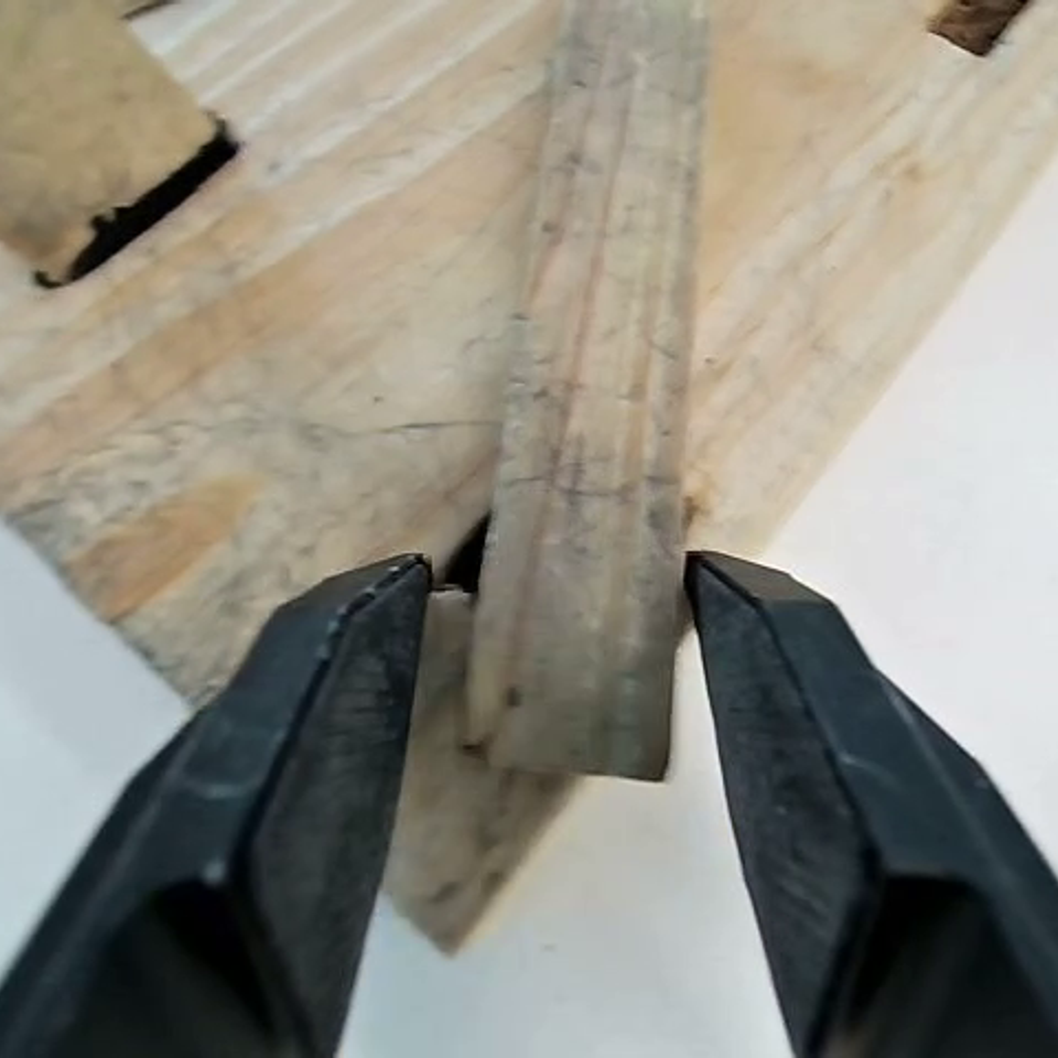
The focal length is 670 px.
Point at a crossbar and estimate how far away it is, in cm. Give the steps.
Pixel: (589, 441)
Opposite edges: (511, 376), (686, 393)
Apparent size = sqrt((686 - 511)^2 + (393 - 376)^2) = 176 px
True size: about 2.8 cm
Depth = focal length * true size / apparent size = 670 * 2.8 / 176 = 10.7 cm
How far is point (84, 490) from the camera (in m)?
0.110
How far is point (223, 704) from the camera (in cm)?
6.2
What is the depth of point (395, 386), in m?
0.115
